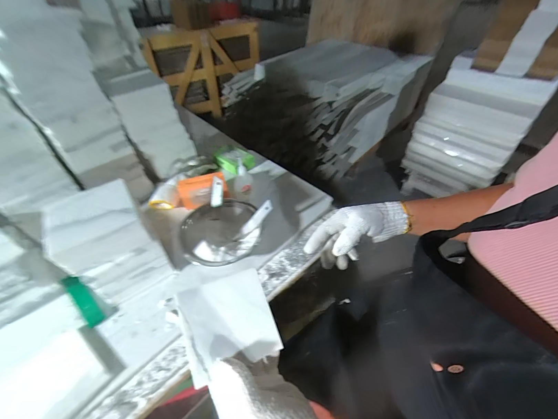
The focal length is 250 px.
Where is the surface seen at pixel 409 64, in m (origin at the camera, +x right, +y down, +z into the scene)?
(0.744, -0.826, 1.433)

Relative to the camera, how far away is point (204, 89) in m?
2.269

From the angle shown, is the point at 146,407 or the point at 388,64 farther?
the point at 388,64

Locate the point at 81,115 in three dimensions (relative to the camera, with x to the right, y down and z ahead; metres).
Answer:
(-0.295, -0.140, 0.374)

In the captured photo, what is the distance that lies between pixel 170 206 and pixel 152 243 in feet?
0.556

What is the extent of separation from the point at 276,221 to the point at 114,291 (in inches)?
11.36

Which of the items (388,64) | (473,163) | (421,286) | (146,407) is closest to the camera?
(421,286)

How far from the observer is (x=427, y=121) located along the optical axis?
125.2 centimetres

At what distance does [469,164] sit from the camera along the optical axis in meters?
1.230

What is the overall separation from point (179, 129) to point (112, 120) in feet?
0.408

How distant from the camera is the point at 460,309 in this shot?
190 millimetres

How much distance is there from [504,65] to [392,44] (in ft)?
2.523

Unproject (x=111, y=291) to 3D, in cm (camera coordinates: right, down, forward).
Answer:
(-24.4, 11.9, 36.4)

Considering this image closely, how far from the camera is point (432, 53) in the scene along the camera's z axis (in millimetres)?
1434

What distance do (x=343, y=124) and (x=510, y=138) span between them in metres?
0.721

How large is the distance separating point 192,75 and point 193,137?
60.95 inches

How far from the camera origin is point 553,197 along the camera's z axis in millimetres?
198

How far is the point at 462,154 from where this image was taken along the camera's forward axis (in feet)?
4.045

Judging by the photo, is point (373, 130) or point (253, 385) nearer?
point (253, 385)

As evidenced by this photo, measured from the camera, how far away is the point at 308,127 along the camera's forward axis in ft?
5.328

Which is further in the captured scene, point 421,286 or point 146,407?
point 146,407

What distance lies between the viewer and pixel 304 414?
0.255 m

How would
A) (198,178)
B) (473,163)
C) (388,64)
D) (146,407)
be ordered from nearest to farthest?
(146,407), (198,178), (473,163), (388,64)
